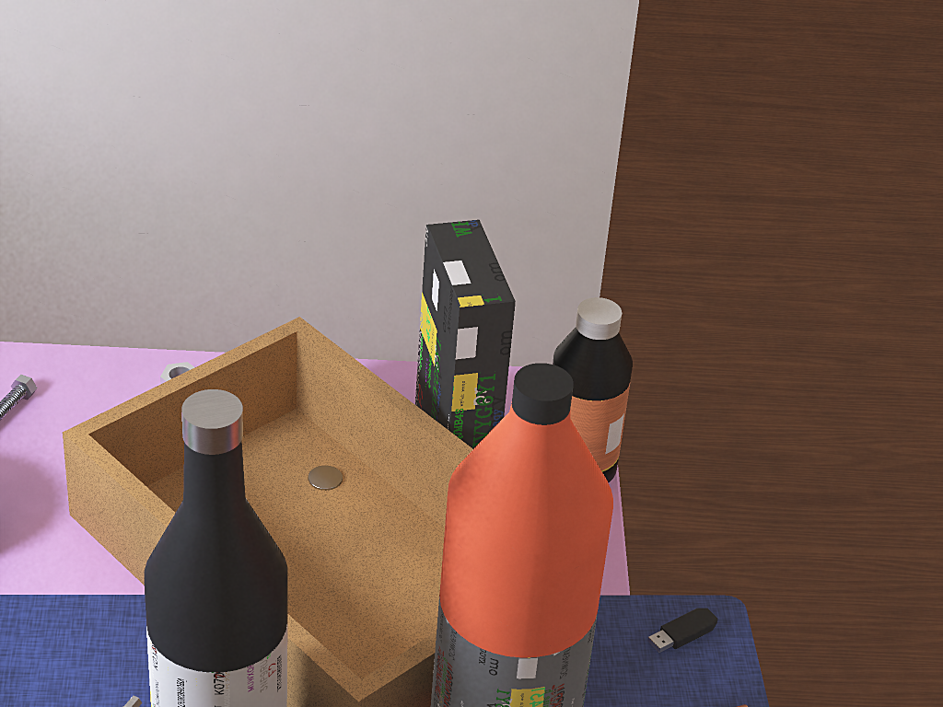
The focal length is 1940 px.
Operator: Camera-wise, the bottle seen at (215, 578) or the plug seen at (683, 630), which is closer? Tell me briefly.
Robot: The bottle.
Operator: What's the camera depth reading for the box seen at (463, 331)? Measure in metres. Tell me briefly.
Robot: I'd estimate 1.27 m.
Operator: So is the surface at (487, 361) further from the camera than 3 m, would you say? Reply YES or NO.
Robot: NO.
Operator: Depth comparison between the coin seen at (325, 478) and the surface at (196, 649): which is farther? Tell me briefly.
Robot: The coin seen at (325, 478), it's more distant.
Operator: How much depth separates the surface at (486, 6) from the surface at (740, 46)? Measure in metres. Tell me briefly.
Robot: That's about 1.91 m.
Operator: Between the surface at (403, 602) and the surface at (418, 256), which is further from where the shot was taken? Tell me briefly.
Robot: The surface at (418, 256), it's more distant.
